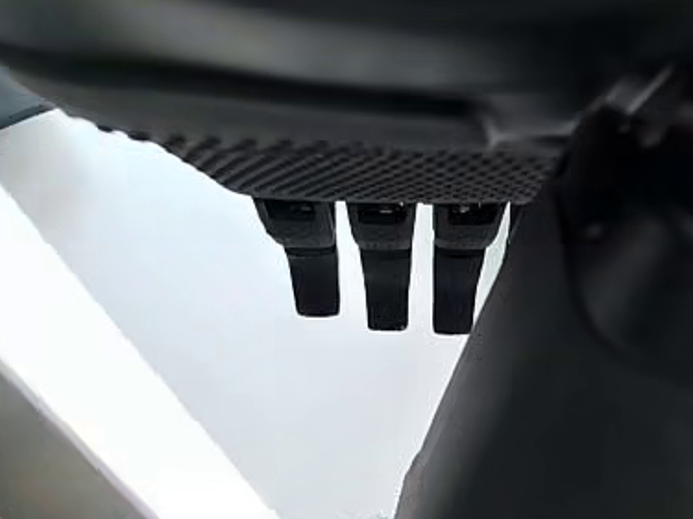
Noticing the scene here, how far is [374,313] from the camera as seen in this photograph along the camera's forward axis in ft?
0.566

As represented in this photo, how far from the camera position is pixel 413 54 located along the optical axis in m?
0.048

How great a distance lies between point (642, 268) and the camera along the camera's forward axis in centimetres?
4.4

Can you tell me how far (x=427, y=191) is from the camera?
0.090 metres

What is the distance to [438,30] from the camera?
0.046 m

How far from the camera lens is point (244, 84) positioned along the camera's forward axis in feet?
0.173

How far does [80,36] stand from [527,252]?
0.137 ft

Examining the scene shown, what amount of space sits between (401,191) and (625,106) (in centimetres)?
4.6

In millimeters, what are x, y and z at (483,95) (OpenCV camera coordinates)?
(12, -14, 50)

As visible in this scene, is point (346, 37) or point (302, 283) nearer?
point (346, 37)

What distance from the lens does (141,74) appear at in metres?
0.053

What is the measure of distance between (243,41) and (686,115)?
37mm

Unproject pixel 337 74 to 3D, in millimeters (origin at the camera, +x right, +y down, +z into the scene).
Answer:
(0, -15, 51)

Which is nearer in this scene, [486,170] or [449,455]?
[449,455]

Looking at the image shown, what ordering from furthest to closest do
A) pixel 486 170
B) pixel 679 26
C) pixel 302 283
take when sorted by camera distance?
pixel 302 283
pixel 486 170
pixel 679 26

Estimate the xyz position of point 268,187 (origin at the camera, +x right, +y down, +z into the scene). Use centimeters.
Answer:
(-1.2, -1.1, 9.6)

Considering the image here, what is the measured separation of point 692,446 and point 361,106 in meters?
0.043

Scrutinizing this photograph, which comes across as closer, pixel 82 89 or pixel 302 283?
pixel 82 89

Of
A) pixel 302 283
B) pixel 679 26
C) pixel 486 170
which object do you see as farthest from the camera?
pixel 302 283

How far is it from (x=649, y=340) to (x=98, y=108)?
5.4 centimetres

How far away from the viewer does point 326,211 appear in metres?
0.124

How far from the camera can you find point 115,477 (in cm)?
37.1
